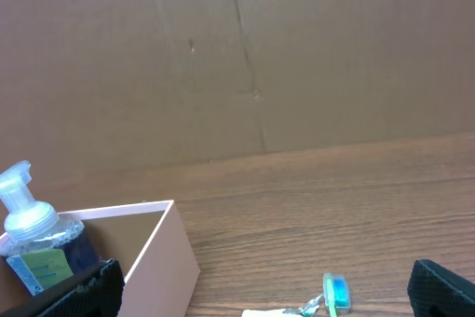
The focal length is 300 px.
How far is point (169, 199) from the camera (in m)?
0.544
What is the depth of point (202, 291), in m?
0.335
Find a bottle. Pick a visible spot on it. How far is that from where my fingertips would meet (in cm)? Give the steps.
Where the fingertips would meet: pixel (261, 277), depth ≈ 9.5 cm
Bottle: pixel (47, 251), depth ≈ 29.7 cm
Ahead = object depth - fingertip depth = 29.7 - 9.5 = 20.2 cm
Right of the fingertips ≈ -21.2 cm
Down from the fingertips ≈ 4.9 cm
Total distance = √(ahead² + right² + down²) = √(20.2² + (-21.2)² + 4.9²) = 29.7 cm
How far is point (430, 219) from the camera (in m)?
0.370
